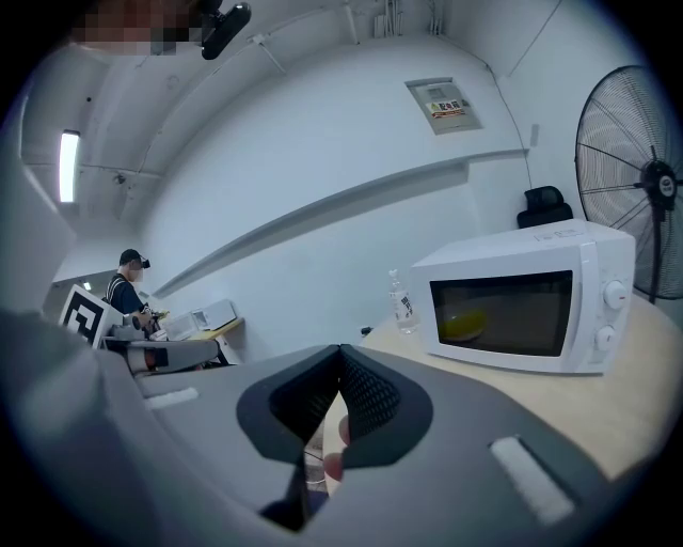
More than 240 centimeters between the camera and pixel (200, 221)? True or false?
False.
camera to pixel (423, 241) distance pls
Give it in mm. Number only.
1097
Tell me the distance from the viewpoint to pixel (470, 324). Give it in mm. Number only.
272
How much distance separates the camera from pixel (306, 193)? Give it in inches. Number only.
42.6
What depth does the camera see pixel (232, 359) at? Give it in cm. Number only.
176.1
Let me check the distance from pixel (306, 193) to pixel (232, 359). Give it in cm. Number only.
226.8
